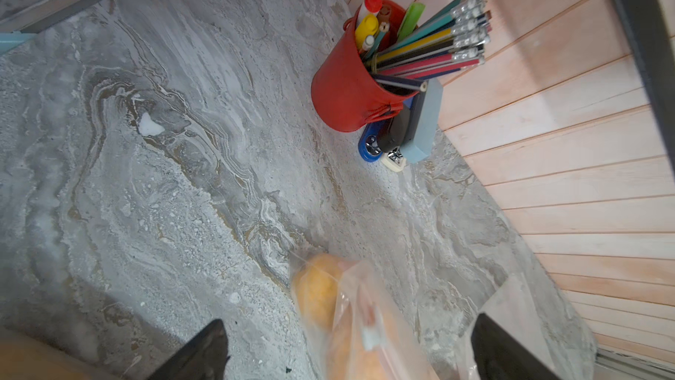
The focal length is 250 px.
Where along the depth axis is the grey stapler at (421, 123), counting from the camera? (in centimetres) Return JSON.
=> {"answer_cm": 32.6}
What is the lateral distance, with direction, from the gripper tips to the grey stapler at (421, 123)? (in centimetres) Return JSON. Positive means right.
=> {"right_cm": 9.4}
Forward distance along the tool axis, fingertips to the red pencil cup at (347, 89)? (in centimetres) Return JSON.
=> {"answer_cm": 21.0}
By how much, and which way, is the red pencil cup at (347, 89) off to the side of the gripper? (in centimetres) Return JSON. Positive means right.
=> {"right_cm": -0.2}
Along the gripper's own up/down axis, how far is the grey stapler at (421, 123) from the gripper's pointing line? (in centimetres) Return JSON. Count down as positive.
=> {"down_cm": -0.8}
